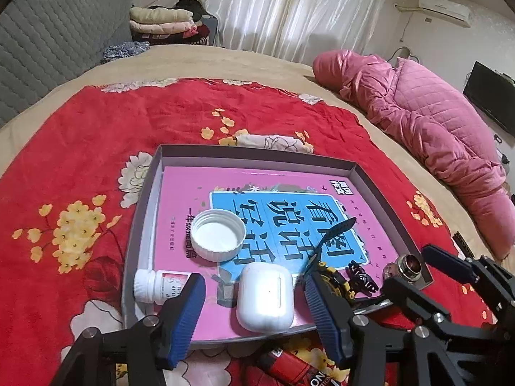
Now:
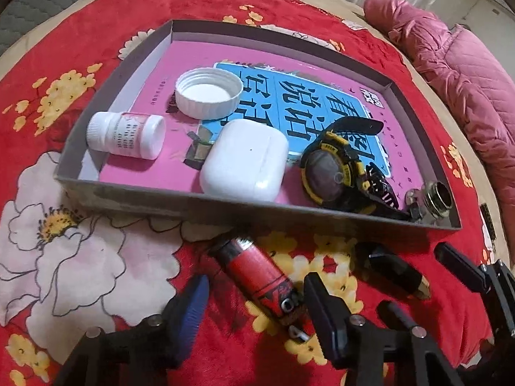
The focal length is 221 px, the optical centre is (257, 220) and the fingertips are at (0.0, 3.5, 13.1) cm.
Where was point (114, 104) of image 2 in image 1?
[141, 254]
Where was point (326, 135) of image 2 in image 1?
[318, 264]
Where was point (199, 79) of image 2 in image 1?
[205, 220]
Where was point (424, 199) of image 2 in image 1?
[398, 272]
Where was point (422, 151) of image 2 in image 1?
[391, 226]
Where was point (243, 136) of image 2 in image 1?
[261, 281]
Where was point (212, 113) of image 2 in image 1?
[227, 257]
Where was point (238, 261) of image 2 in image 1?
[276, 365]
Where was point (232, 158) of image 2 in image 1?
[258, 301]
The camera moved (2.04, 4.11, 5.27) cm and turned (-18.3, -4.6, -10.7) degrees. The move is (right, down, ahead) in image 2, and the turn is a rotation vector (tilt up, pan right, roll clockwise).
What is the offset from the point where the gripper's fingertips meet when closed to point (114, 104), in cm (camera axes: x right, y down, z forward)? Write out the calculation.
In image 1: (141, 254)
Lens distortion: too large to triangulate
Depth by eye ~ 11.9 cm
Right of the camera ~ -10.3 cm
Down from the camera ~ -8.5 cm
From the fingertips = (right, down, depth) - fingertips = (-10.3, -8.5, 11.9) - (0.0, 3.5, 13.1) = (-10.3, -12.0, -1.2) cm
Would the fingertips close on that exact spot? no
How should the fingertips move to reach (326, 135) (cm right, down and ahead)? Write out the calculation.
In image 1: (318, 264)
Lens distortion: too large to triangulate
Depth by eye ~ 11.5 cm
Right of the camera ~ 3.9 cm
Down from the camera ~ -4.9 cm
From the fingertips = (right, down, depth) - fingertips = (3.9, -4.9, 11.5) - (0.0, 3.5, 13.1) = (3.9, -8.4, -1.6) cm
Would the fingertips close on that exact spot? no
